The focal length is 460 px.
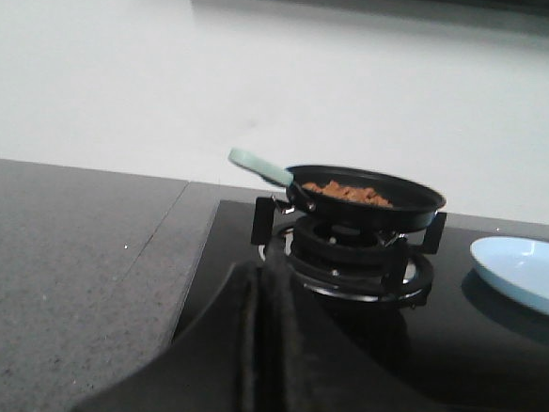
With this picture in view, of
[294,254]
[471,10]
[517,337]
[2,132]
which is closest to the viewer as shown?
[517,337]

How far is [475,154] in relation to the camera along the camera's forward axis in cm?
74.2

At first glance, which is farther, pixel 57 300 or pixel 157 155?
pixel 157 155

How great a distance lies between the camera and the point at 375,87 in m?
0.704

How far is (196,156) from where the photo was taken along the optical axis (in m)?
0.736

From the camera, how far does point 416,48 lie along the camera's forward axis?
2.250 ft

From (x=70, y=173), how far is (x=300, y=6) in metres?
0.425

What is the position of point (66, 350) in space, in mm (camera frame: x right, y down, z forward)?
(-136, 94, 305)

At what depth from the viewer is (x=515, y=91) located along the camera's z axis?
0.710 metres

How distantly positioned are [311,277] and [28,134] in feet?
1.771

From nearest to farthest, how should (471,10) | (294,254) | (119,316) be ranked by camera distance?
1. (119,316)
2. (294,254)
3. (471,10)

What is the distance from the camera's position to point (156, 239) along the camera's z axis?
1.645 ft

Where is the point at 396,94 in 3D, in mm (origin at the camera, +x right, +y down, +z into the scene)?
(187, -171, 708)

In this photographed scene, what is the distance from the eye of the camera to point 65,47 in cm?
67.4

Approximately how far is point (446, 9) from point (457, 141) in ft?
0.649

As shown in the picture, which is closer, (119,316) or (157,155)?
(119,316)

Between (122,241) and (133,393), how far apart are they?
44.7cm

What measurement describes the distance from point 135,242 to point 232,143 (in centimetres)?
29.1

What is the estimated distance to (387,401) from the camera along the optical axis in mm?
61

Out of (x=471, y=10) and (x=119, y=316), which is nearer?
(x=119, y=316)

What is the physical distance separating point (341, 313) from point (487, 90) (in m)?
0.491

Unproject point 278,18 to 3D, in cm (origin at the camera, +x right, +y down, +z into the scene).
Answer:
(0.6, -27.4, 66.8)

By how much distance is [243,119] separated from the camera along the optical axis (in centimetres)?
71.7
